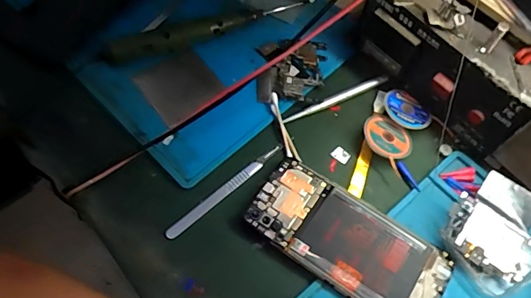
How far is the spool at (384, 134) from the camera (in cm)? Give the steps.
Opposite edges: (364, 122), (409, 154)
Real size across the view ≈ 4.9 cm
Size in the image = sqrt((409 - 364)^2 + (154 - 122)^2) = 55 px
Focal length ≈ 430 px
Distance from the camera = focal length * real size / size in the image = 430 * 4.9 / 55 = 38.3 cm
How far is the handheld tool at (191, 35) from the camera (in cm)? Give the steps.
Opposite edges: (100, 54), (307, 3)
Real size across the view ≈ 21.2 cm
Size in the image = sqrt((307 - 100)^2 + (54 - 3)^2) = 213 px
Distance from the camera = focal length * real size / size in the image = 430 * 21.2 / 213 = 42.8 cm
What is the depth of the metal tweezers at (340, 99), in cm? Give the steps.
Opposite edges: (283, 122), (387, 77)
Real size across the view ≈ 10.6 cm
Size in the image = sqrt((387 - 283)^2 + (122 - 77)^2) = 113 px
Distance from the camera = focal length * real size / size in the image = 430 * 10.6 / 113 = 40.3 cm
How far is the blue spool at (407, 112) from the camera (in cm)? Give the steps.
Opposite edges: (386, 93), (424, 128)
Real size across the view ≈ 4.8 cm
Size in the image = sqrt((424 - 386)^2 + (128 - 93)^2) = 52 px
Distance from the camera = focal length * real size / size in the image = 430 * 4.8 / 52 = 39.7 cm
